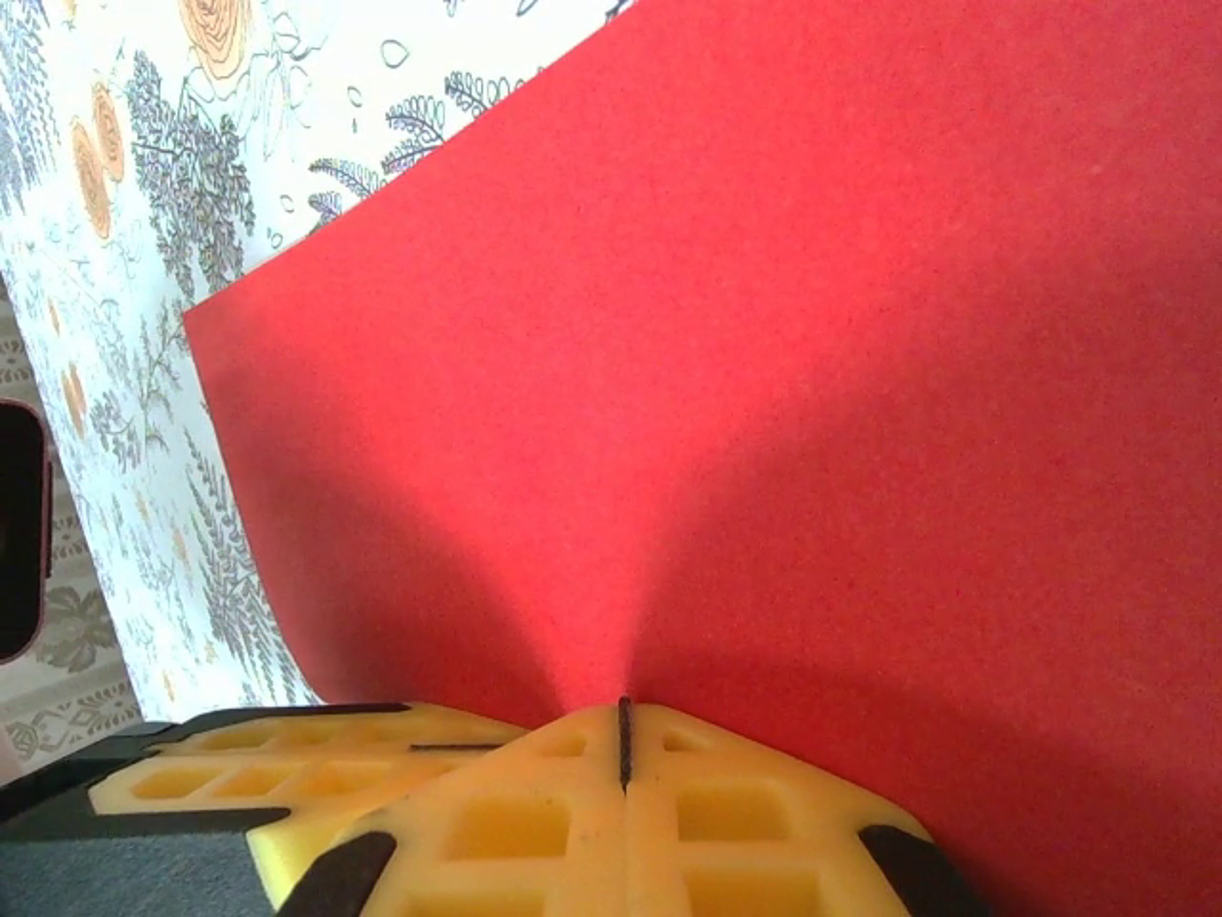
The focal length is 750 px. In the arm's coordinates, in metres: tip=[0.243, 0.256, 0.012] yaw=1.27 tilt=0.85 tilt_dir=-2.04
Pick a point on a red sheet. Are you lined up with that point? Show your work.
Red sheet: at (760, 390)
Going straight down, the gripper lands at: (640, 733)
Offset right in the image ≈ 0.017 m
Offset up in the image ≈ 0.047 m
Image right, in the arm's axes = (cos(yaw), sin(yaw)) = (cos(1.27), sin(1.27)) = (0.296, 0.955)
Image up, in the arm's axes = (-sin(yaw), cos(yaw)) = (-0.955, 0.296)
Move = offset right * image right + offset up * image up = 0.017 * (0.296, 0.955) + 0.047 * (-0.955, 0.296) = (-0.040, 0.030) m
New position = tip + move = (0.243, 0.256) + (-0.040, 0.030) = (0.203, 0.286) m
Distance to move = sqrt((-0.040)^2 + 0.030^2) = 0.050 m
Lined up (within 0.02 m)? 0.050 >= 0.02, so no
